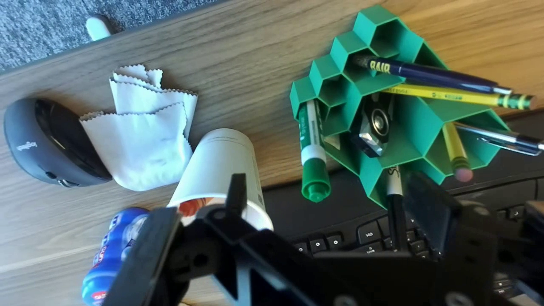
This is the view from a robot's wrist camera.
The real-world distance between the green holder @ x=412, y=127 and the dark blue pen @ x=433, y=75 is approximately 59 millimetres.
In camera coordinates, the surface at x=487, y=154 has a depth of 230 millimetres.
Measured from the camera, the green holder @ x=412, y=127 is 233 millimetres away.
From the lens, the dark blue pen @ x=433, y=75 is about 182 millimetres away.
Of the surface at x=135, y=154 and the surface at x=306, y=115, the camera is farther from the surface at x=135, y=154.
